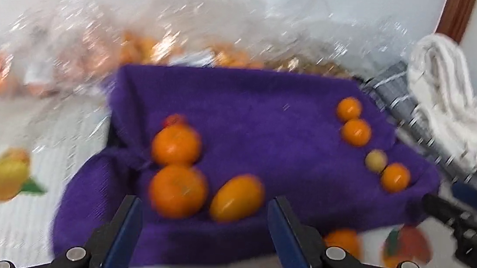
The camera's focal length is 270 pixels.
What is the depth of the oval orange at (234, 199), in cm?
20.6
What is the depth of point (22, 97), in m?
0.28
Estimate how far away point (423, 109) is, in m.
0.31
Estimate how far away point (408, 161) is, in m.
0.25
